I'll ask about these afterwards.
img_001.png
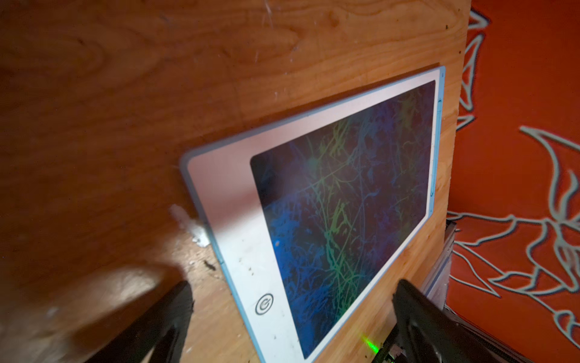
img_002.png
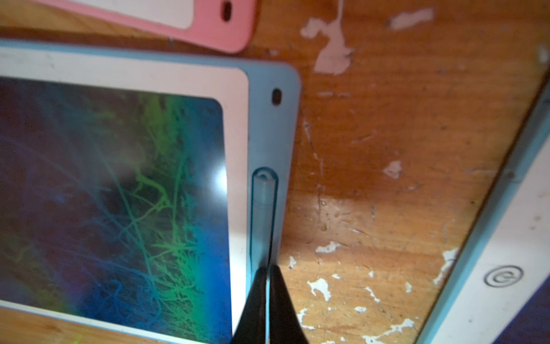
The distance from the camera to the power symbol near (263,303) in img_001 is 12.8 cm.
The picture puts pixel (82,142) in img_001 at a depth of 6.7 cm.
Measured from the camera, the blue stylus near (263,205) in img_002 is 8.0 cm away.
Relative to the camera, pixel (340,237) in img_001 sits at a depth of 16.7 cm.
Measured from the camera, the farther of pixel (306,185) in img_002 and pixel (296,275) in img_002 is pixel (296,275) in img_002.
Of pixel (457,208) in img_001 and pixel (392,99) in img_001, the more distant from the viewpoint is pixel (457,208) in img_001.
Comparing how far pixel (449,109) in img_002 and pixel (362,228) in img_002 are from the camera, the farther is pixel (362,228) in img_002.
